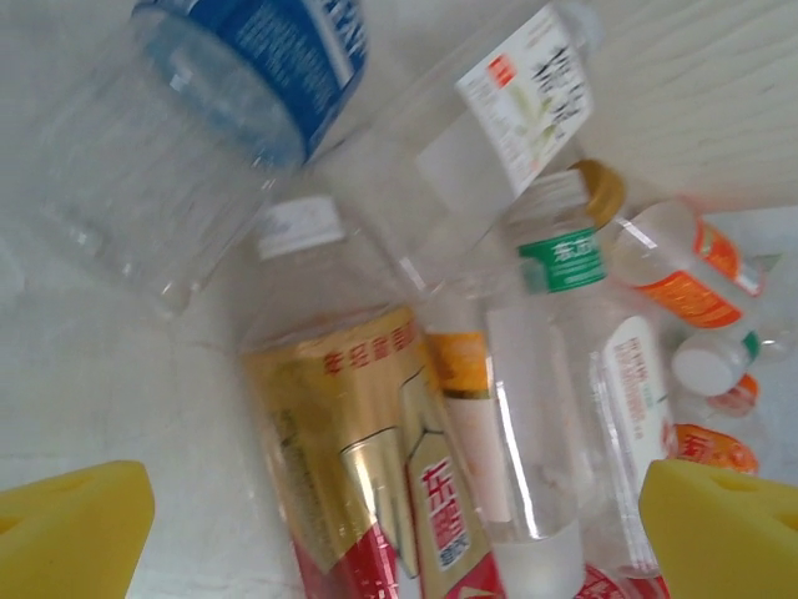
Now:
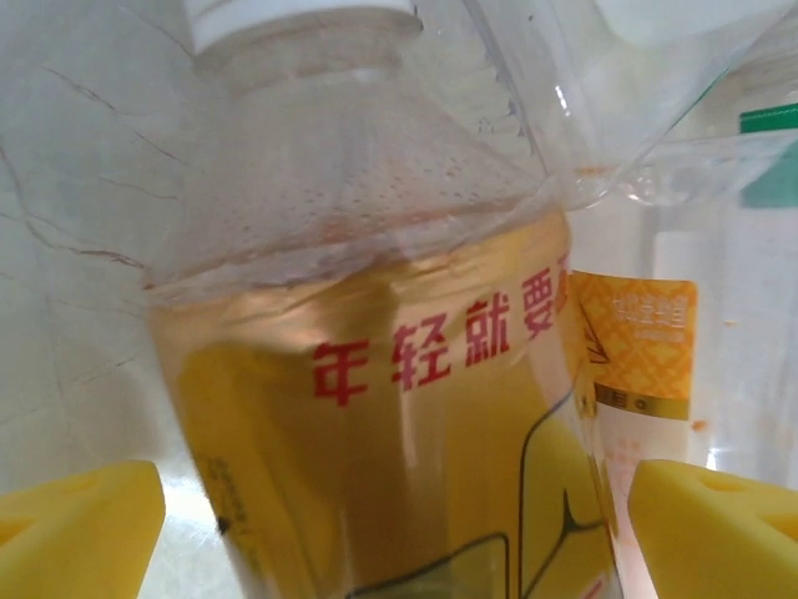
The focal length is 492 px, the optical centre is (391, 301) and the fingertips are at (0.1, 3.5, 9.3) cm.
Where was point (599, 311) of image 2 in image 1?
[447, 351]
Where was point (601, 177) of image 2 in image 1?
[433, 289]
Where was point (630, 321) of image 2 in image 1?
[459, 354]
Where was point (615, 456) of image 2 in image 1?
[467, 425]
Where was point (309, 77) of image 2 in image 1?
[305, 267]
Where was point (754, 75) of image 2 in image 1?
[520, 228]
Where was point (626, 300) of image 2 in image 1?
[456, 343]
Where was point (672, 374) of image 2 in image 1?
[480, 377]
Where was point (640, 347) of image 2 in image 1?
[465, 366]
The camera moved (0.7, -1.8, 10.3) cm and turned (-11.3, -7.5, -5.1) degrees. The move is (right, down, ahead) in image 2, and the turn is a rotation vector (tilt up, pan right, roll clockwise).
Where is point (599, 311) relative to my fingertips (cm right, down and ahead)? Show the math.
Match in image 1: (447, 351)
Lens distortion: small
Corrected for the turn = (447, 351) rotated by (11.3, 7.5, 5.1) degrees = (513, 261)
Disparity in x = 513 - 599 = -86 px
Pixels from centre = 513 - 391 = 122 px
Depth = (focal length * move right - pixels from centre * move ahead) / disparity = (492 * 0.7 - 122 * 10.3) / (-86) = (344.4 - 1256.6) / (-86) = -912.2 / (-86) = 10.6 cm
Right of the camera = (x - centre x) * depth / focal length = (599 - 391) * 10.6 / 492 = 4.5 cm
Down from the camera = (y - centre y) * depth / focal length = (311 - 301) * 10.6 / 492 = 0.2 cm
From the fingertips = (right, down, depth) - fingertips = (4.5, 0.2, 10.6) - (0.1, 3.5, 9.3) = (4.4, -3.3, 1.3) cm
Between the fingers? no
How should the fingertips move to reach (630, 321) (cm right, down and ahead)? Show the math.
Match in image 1: (459, 354)
Lens distortion: small
Corrected for the turn = (459, 354) rotated by (11.3, 7.5, 5.1) degrees = (525, 266)
Disparity in x = 525 - 630 = -105 px
Pixels from centre = 525 - 391 = 134 px
Depth = (focal length * move right - pixels from centre * move ahead) / disparity = (492 * 0.7 - 134 * 10.3) / (-105) = (344.4 - 1380.2) / (-105) = -1035.8 / (-105) = 9.9 cm
Right of the camera = (x - centre x) * depth / focal length = (630 - 391) * 9.9 / 492 = 4.8 cm
Down from the camera = (y - centre y) * depth / focal length = (321 - 301) * 9.9 / 492 = 0.4 cm
From the fingertips = (right, down, depth) - fingertips = (4.8, 0.4, 9.9) - (0.1, 3.5, 9.3) = (4.7, -3.1, 0.6) cm
Between the fingers? no
